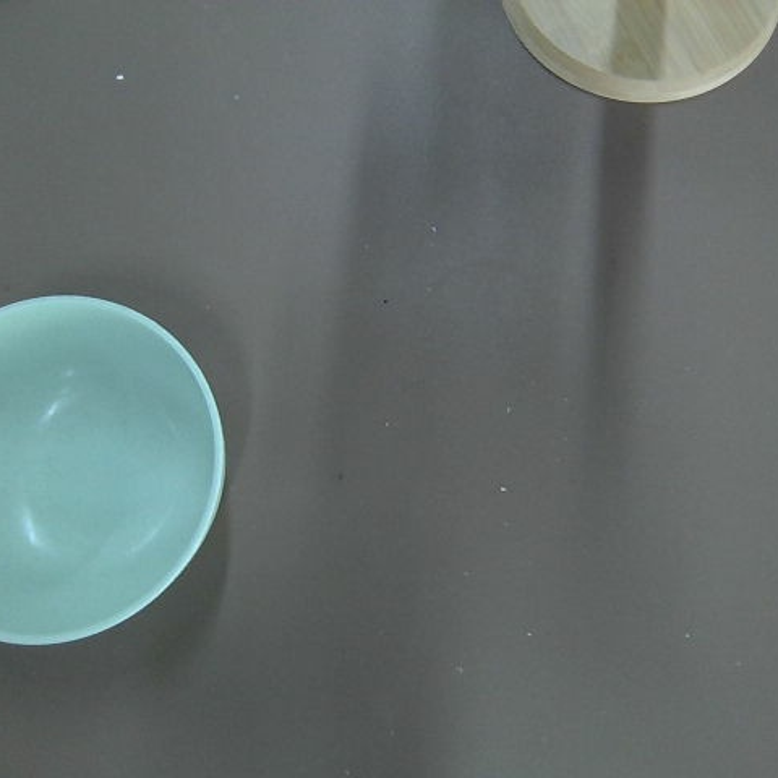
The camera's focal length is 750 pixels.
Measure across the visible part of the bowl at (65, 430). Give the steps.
Real size ~ 13.6 cm
Edge pixels: (64, 297), (64, 641)
Apparent size = 641 - 297 = 344 px
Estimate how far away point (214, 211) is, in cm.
37.4
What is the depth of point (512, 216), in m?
0.373
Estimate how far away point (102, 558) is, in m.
0.332
